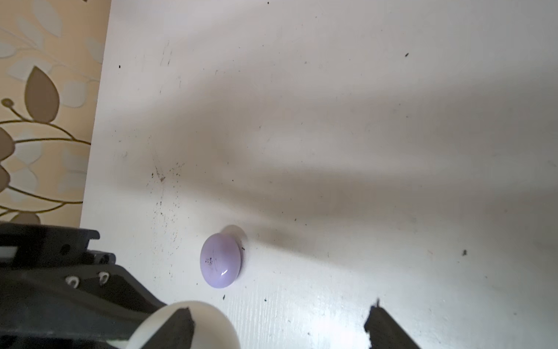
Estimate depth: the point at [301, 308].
7.7 inches
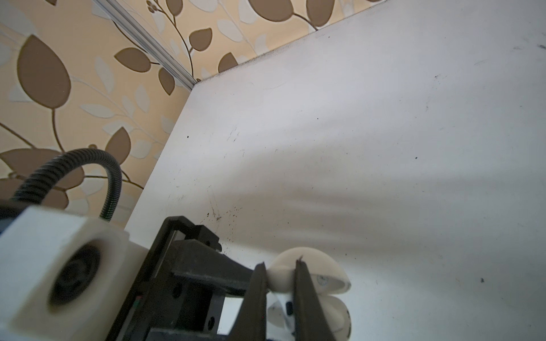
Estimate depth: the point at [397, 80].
11.6 inches
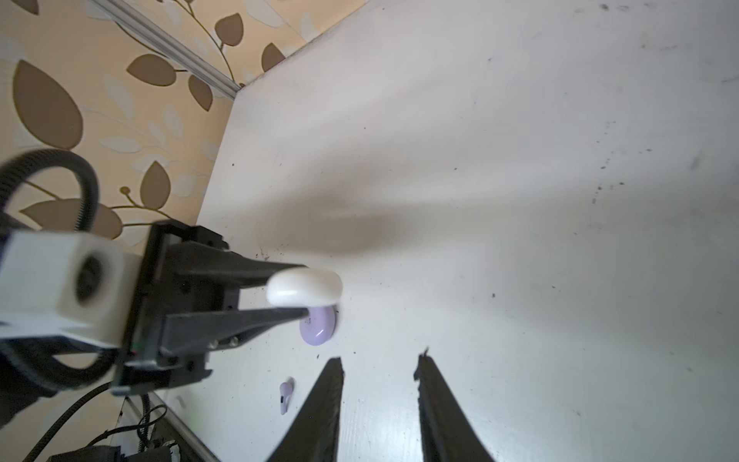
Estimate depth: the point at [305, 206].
15.8 inches
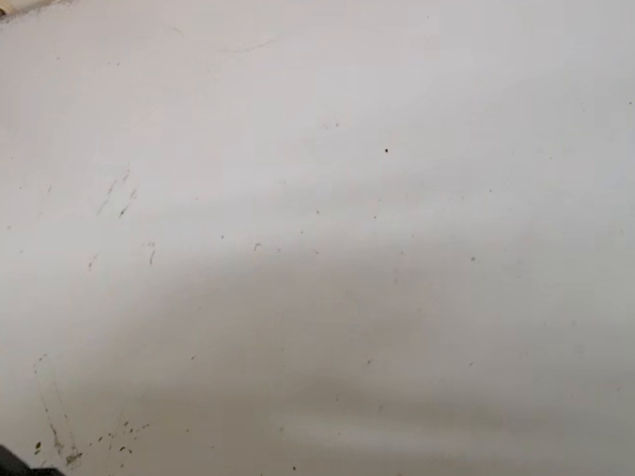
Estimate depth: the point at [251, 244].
15.5 inches
